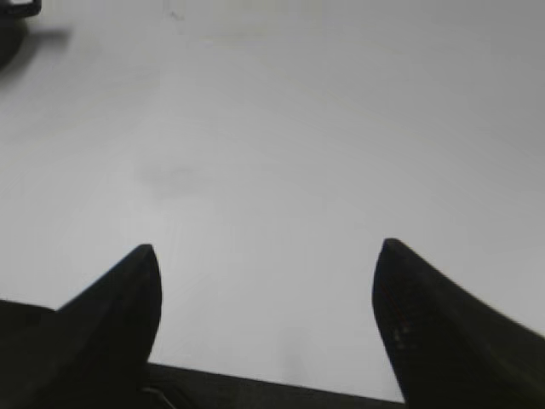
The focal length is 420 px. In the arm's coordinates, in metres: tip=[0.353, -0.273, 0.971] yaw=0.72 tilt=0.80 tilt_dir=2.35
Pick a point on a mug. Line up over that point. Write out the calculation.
Mug: pixel (13, 25)
Where the gripper would land: (281, 322)
Gap right in the picture ≈ -0.220 m
Gap up in the picture ≈ 0.238 m
Picture right, in the arm's axes = (cos(yaw), sin(yaw)) = (cos(0.72), sin(0.72)) = (0.752, 0.659)
Picture up, in the arm's axes = (-sin(yaw), cos(yaw)) = (-0.659, 0.752)
Move = gap right × picture right + gap up × picture up = -0.220 × (0.752, 0.659) + 0.238 × (-0.659, 0.752) = (-0.322, 0.034) m
Goal = tip + move = (0.353, -0.273) + (-0.322, 0.034) = (0.031, -0.239) m
Distance to move = √((-0.322)² + 0.034²) = 0.324 m
Lined up before the move (within 0.02 m)? 0.324 ≥ 0.02, so no
